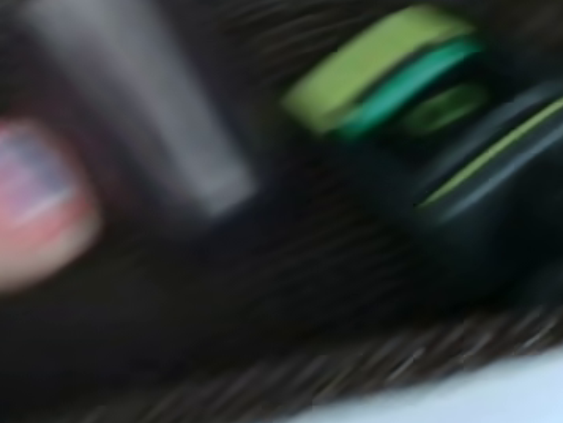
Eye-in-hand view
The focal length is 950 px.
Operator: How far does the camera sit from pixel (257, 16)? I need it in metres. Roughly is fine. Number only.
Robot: 0.35
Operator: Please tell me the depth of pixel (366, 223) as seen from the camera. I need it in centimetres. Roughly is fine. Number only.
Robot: 34
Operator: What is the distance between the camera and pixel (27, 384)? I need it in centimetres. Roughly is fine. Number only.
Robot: 31
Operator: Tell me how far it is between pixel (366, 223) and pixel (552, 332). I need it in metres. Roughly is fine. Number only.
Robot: 0.12
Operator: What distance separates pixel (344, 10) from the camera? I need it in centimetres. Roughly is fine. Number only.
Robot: 35
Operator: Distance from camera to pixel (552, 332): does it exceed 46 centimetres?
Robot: no
